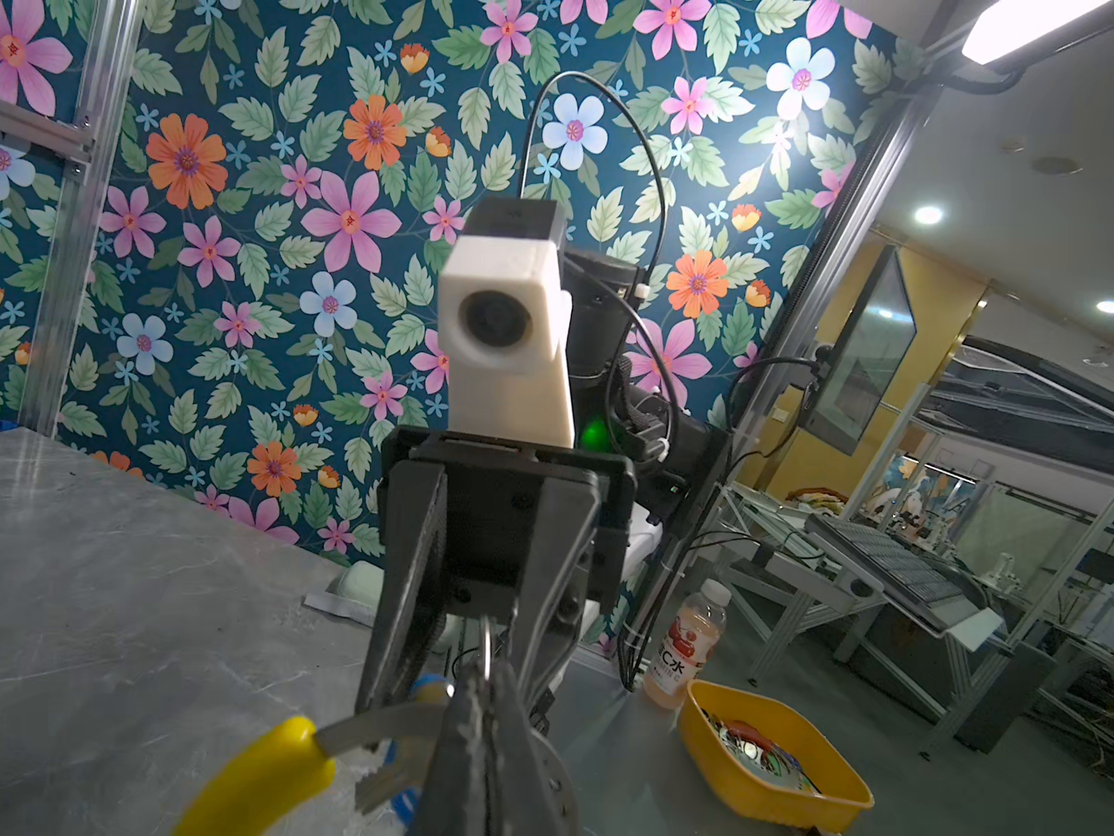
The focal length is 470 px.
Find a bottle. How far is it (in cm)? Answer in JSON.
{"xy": [699, 622], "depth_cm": 70.0}
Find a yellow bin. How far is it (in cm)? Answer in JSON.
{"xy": [755, 799], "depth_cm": 58.2}
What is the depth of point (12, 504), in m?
0.564
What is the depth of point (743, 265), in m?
0.668
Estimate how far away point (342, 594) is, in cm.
62.9
